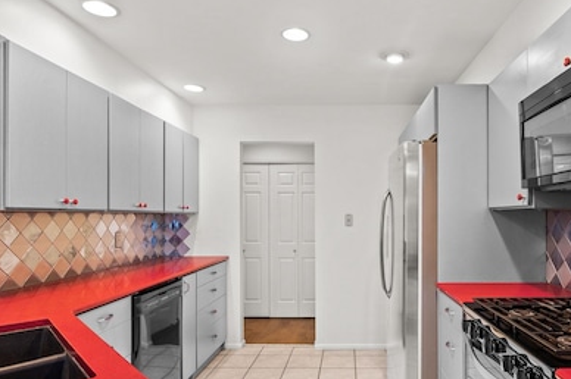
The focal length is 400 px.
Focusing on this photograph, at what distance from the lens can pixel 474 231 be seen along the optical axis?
7.41 ft

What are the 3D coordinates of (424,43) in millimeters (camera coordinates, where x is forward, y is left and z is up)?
(2786, -997, 1026)

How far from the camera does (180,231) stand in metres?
4.37

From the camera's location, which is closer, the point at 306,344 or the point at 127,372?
the point at 127,372

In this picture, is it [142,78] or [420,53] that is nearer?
[420,53]

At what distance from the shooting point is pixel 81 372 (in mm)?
1193

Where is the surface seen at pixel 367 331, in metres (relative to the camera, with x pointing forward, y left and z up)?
(3.96, -0.86, -1.49)

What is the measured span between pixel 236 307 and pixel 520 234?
291 centimetres

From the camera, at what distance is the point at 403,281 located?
8.00 ft

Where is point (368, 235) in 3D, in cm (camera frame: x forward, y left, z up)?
(406, -89, -50)

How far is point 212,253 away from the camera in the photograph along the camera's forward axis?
433 centimetres

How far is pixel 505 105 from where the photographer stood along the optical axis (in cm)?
203

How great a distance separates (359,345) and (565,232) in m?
2.54

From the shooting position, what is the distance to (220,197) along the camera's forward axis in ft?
14.3

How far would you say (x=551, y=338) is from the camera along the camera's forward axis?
1116 millimetres

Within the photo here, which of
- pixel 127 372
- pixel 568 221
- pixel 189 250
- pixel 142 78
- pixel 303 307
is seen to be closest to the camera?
pixel 127 372

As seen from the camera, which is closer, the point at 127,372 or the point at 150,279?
the point at 127,372

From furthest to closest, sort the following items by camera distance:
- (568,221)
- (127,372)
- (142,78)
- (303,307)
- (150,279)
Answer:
(303,307)
(142,78)
(150,279)
(568,221)
(127,372)

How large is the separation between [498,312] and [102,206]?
235 centimetres

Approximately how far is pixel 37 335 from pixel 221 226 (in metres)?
2.72

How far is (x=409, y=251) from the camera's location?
2.40 meters

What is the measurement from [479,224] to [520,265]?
0.35 m

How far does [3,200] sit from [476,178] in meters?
2.43
